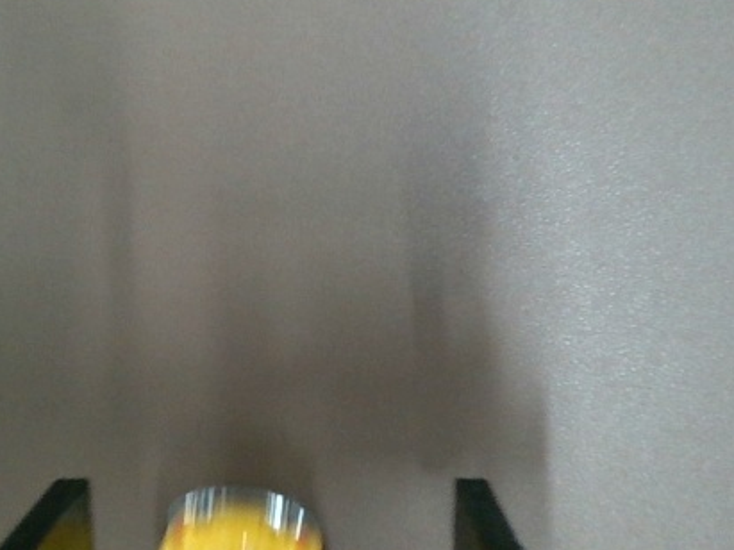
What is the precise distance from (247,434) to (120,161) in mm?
86

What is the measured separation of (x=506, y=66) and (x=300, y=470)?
123 mm

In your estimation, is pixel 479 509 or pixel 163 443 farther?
pixel 163 443

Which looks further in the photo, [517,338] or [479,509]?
[517,338]

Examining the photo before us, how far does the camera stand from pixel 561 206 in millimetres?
185

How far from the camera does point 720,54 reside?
180 millimetres

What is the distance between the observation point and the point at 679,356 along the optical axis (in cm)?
18.4

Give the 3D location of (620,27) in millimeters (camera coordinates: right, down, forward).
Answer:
(66, -65, 182)

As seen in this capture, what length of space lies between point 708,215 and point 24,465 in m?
0.202

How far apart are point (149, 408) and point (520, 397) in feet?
0.339

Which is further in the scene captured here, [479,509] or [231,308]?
[231,308]

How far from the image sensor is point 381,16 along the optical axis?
18.7 cm

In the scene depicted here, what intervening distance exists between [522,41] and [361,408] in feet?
0.353

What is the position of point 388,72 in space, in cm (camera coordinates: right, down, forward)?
(0.6, -5.5, 18.7)

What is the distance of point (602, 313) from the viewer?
0.607 feet

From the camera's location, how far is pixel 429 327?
7.44 inches

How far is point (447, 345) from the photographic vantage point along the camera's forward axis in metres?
0.189

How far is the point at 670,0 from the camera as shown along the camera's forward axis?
0.593 feet

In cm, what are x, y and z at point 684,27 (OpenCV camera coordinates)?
(8.2, -6.4, 18.1)

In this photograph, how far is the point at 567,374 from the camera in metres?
0.186

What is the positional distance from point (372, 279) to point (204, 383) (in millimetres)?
56
